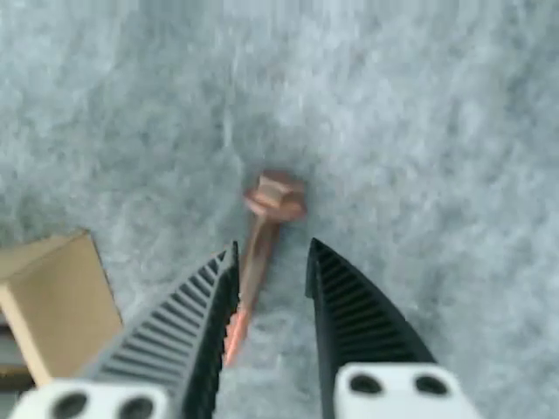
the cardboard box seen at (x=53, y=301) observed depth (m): 0.132
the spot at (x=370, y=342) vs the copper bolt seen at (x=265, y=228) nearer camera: spot at (x=370, y=342)
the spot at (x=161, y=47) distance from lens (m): 0.130
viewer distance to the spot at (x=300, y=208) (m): 0.131
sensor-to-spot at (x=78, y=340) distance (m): 0.139
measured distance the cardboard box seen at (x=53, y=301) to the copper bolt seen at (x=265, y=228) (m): 0.074
